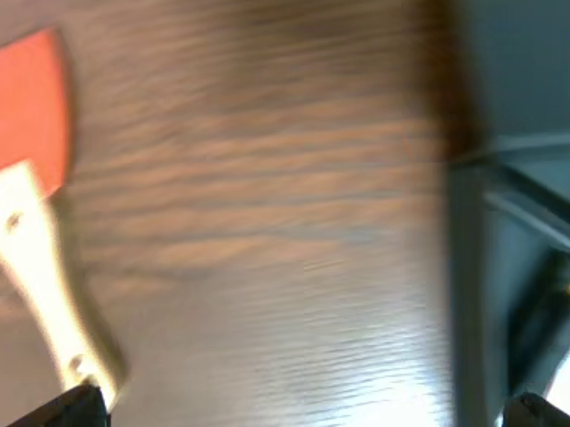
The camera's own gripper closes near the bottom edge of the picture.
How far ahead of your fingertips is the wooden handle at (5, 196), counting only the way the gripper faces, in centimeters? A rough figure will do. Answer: 15 cm
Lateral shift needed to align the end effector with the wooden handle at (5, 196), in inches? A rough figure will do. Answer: 6 in to the left
